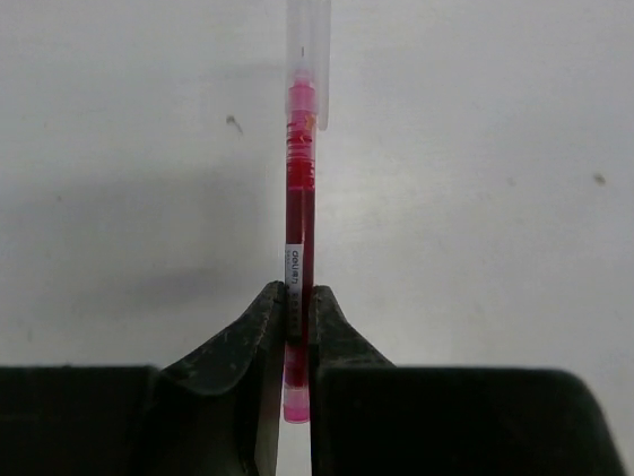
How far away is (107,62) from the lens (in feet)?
0.67

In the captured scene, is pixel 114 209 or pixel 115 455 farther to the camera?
pixel 114 209

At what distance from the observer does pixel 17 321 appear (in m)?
0.21

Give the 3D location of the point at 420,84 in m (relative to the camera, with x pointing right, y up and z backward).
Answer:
(0.053, 0.078, -0.227)

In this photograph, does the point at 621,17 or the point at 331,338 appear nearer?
the point at 331,338

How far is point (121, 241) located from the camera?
0.690ft

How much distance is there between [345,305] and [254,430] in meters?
0.16

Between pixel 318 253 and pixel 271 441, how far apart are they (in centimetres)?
14.0

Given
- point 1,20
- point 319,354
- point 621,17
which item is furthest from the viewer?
point 621,17

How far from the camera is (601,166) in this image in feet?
0.81

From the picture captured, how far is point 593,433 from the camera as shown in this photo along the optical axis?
32mm

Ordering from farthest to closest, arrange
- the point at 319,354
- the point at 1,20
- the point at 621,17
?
1. the point at 621,17
2. the point at 1,20
3. the point at 319,354

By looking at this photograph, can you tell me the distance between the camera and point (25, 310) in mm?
206

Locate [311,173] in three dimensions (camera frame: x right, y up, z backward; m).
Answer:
(-0.002, 0.018, -0.127)

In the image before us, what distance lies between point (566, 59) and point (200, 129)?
19.7cm

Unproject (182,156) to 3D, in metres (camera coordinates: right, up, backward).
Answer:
(-0.064, 0.039, -0.212)

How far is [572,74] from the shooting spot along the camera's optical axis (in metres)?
0.24

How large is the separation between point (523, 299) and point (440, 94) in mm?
120

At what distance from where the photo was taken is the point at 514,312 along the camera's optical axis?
9.59 inches

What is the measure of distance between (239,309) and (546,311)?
0.555 feet

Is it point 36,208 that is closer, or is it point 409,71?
point 36,208

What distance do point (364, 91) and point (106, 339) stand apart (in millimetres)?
176

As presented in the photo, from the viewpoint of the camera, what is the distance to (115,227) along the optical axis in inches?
8.26
